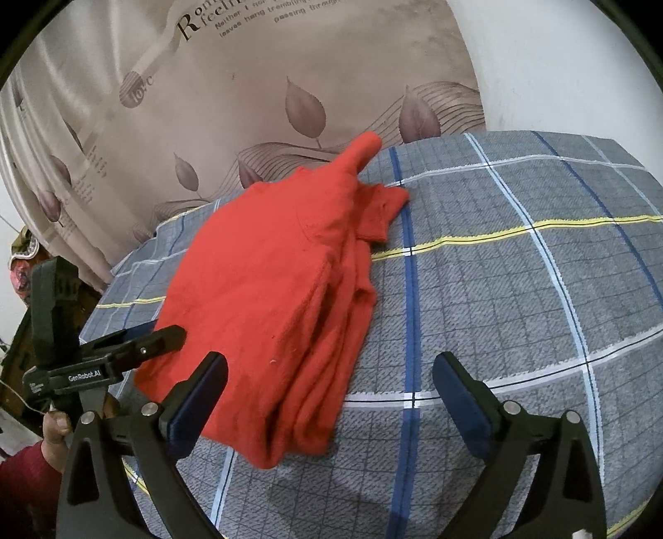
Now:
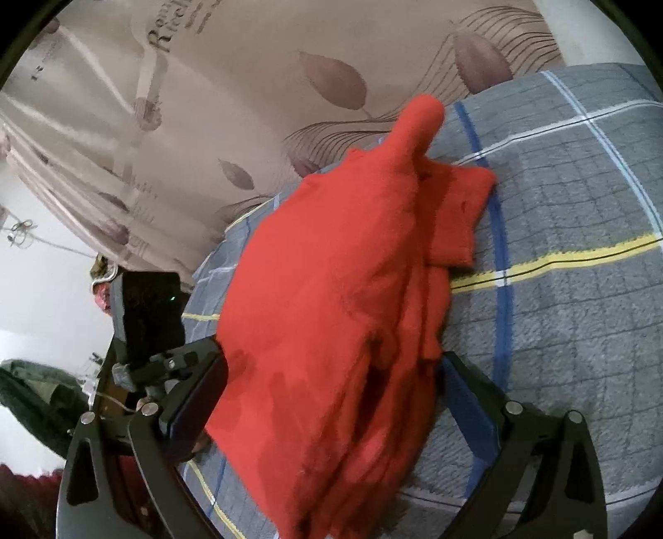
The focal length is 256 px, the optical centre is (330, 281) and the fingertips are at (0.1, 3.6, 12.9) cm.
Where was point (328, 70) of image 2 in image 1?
[304, 102]
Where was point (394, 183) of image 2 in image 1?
[341, 180]
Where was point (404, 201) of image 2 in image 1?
[349, 191]
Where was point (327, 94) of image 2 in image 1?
[294, 121]
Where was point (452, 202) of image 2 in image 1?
[376, 204]
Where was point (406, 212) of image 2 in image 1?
[349, 197]
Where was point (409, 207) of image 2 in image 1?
[351, 195]
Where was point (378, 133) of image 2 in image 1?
[321, 161]
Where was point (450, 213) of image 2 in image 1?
[374, 210]
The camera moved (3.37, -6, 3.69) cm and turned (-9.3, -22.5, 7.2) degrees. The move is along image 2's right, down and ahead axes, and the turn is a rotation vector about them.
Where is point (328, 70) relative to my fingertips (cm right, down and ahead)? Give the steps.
In image 1: (304, 102)
Lens distortion: too large to triangulate
Estimated depth ≈ 19.5 cm
Right of the camera ≈ -0.2 cm
Down from the camera ≈ -21.5 cm
From the fingertips = (right, down, depth) − fingertips = (-0.2, -21.5, 19.5) − (0.1, 3.6, 12.9) = (-0.3, -25.1, 6.6) cm
Is that point where the fingertips would close? no
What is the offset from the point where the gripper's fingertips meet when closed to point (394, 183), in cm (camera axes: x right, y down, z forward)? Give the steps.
In image 1: (341, 180)
Lens distortion: small
With the camera's turn undone = (341, 180) rotated by (9.3, 22.5, -7.2) degrees = (436, 107)
Parallax in y = 107 − 183 = -76 px
Pixels from centre = 107 − 281 = -174 px
Depth = (focal length × move down − pixels from centre × move ahead) ÷ parallax = (256 × (-6) − (-174) × 3.69) ÷ (-76) = (-1536 − (-642.06)) ÷ (-76) = -893.94 ÷ (-76) = 11.8 cm
Right of the camera ≈ 3.2 cm
Down from the camera ≈ -4.9 cm
From the fingertips = (right, down, depth) − fingertips = (3.2, -4.9, 11.8) − (0.1, 3.6, 12.9) = (3.1, -8.5, -1.1) cm
Is that point where the fingertips would close? no
